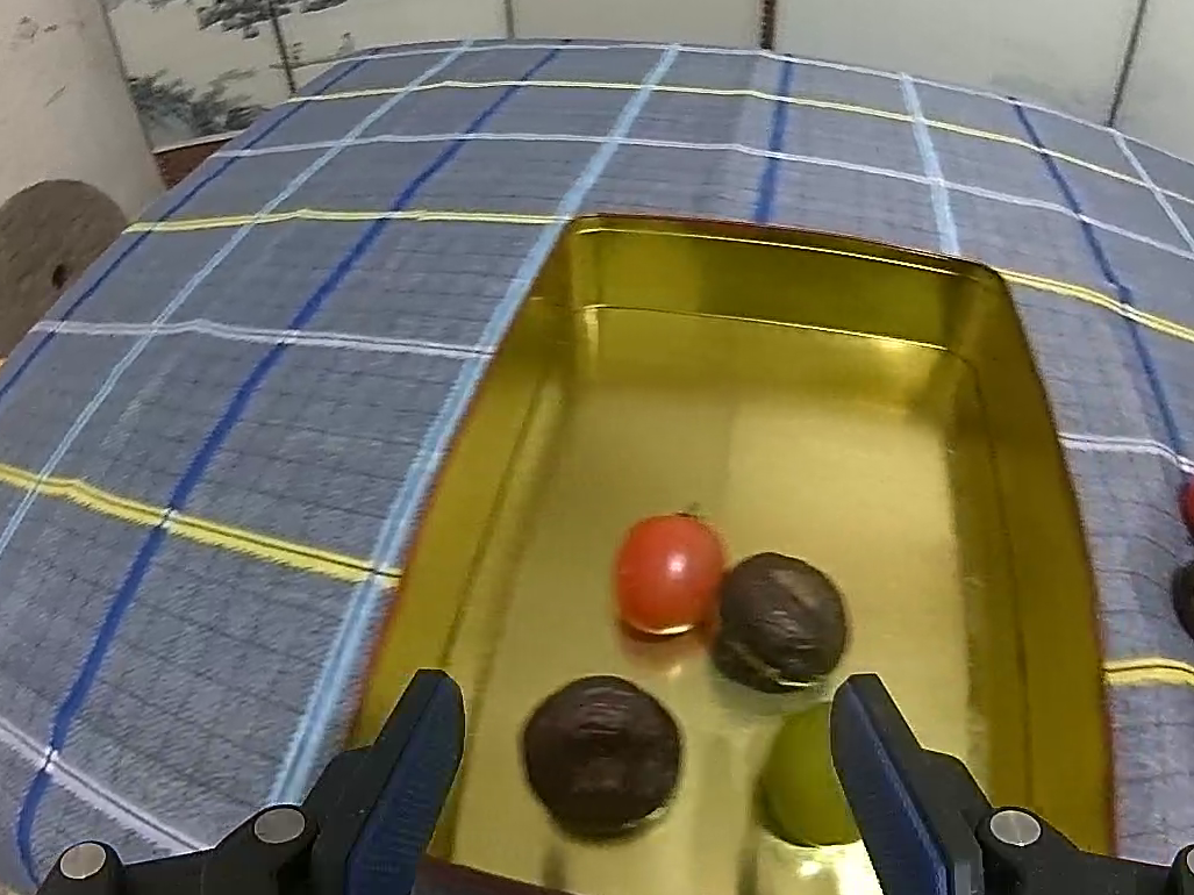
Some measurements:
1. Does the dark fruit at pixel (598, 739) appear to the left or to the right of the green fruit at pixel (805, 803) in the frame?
left
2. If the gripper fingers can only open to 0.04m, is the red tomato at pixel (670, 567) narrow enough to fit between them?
yes
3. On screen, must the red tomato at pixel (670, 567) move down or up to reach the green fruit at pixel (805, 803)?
down
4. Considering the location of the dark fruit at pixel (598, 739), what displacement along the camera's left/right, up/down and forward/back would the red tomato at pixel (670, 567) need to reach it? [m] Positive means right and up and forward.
(-0.018, -0.038, -0.031)
